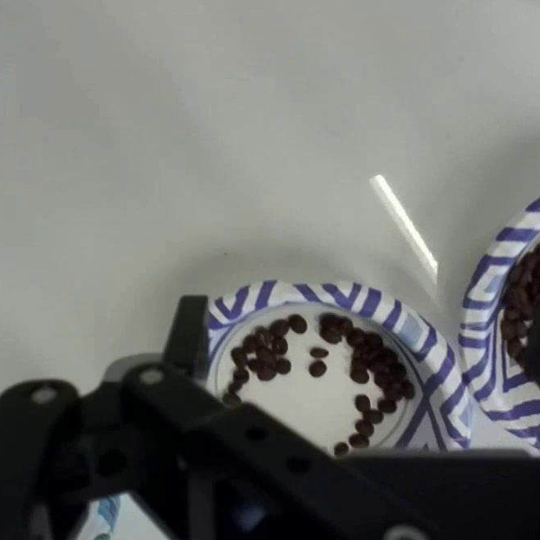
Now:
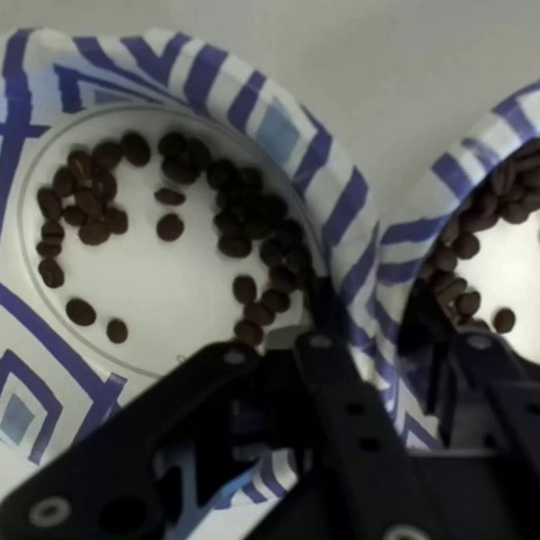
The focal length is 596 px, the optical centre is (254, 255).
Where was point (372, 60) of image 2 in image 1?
[377, 284]
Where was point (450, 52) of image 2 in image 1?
[421, 270]
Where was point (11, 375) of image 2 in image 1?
hidden
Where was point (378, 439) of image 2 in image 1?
on the gripper
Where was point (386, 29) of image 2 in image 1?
[379, 267]
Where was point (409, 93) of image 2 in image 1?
[405, 297]
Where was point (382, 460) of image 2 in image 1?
on the gripper
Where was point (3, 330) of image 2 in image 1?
hidden
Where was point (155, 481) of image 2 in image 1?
on the gripper
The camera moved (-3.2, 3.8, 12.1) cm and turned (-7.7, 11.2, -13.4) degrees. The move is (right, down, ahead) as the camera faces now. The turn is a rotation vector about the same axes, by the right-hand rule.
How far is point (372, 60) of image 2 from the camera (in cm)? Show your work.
In image 1: (377, 284)
Lens distortion: small
With the camera's turn undone = (377, 284) rotated by (7.7, -11.2, 13.4) degrees = (259, 218)
Disparity in y = 218 - 60 = 158 px
Pixels from centre = 218 - 255 = -37 px
Depth = (focal length * move down - pixels from centre * move ahead) / disparity = (596 * 3.8 - (-37) * 12.1) / 158 = (2264.8 - (-447.7)) / 158 = 2712.5 / 158 = 17.2 cm
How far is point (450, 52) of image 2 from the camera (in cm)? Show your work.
In image 1: (421, 270)
Lens distortion: small
With the camera's turn undone = (421, 270) rotated by (7.7, -11.2, 13.4) degrees = (303, 215)
Disparity in y = 215 - 52 = 163 px
Pixels from centre = 215 - 255 = -40 px
Depth = (focal length * move down - pixels from centre * move ahead) / disparity = (596 * 3.8 - (-40) * 12.1) / 163 = (2264.8 - (-484)) / 163 = 2748.8 / 163 = 16.9 cm
